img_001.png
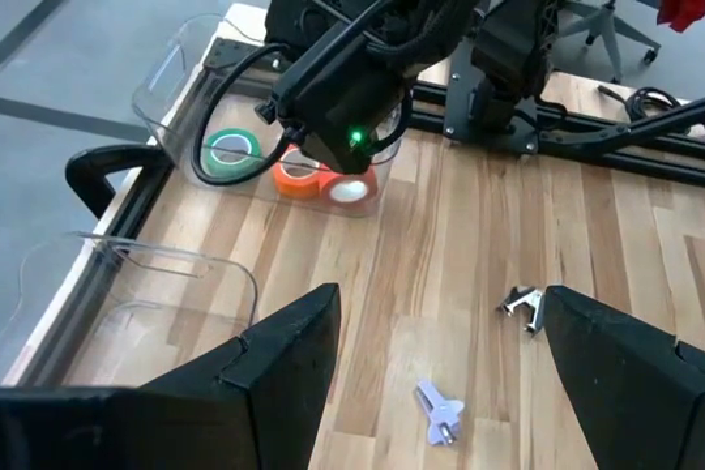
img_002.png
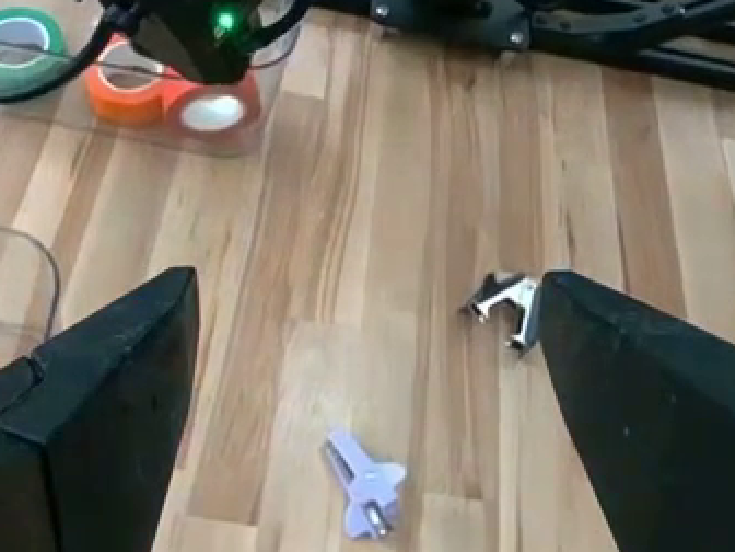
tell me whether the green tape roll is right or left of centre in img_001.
left
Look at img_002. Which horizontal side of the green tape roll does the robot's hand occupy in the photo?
right
